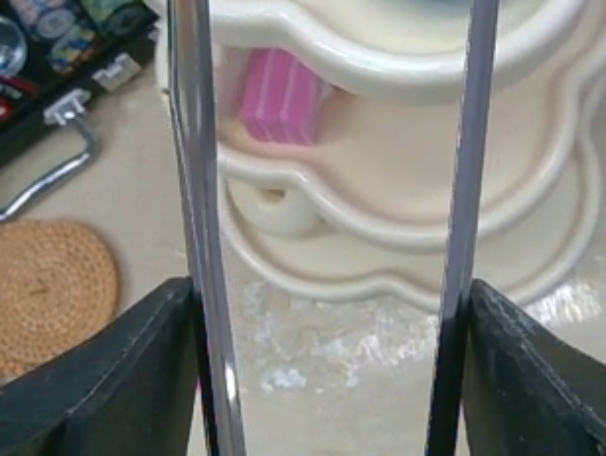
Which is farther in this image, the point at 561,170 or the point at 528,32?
the point at 561,170

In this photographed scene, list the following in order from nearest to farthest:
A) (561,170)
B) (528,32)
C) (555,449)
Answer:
(555,449) < (528,32) < (561,170)

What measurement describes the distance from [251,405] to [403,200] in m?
0.20

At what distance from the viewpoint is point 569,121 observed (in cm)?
35.0

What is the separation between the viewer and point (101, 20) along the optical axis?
1.747ft

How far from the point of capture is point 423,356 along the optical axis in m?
0.49

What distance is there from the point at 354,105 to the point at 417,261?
14.6 cm

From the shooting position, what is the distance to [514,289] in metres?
0.48

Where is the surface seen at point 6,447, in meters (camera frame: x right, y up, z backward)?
(-0.026, -0.019, -0.070)

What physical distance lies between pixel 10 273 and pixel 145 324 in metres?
0.46

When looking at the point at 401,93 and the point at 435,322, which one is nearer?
the point at 401,93

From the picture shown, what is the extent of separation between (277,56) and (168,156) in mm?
201

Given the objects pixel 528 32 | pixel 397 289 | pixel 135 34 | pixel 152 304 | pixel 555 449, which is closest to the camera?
pixel 555 449

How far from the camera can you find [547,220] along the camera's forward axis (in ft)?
1.58

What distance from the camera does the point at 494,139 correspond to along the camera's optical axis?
14.52 inches

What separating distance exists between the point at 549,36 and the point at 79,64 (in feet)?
1.23

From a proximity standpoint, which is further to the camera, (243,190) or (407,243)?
(243,190)

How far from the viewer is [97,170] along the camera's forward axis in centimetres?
55.8

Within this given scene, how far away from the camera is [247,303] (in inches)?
20.40

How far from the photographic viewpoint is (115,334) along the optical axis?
0.11 m

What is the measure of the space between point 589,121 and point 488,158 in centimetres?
15.4

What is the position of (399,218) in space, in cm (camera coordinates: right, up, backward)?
(4.5, 0.5, -35.7)

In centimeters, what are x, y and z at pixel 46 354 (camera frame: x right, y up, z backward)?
(-17.0, -8.4, -52.6)
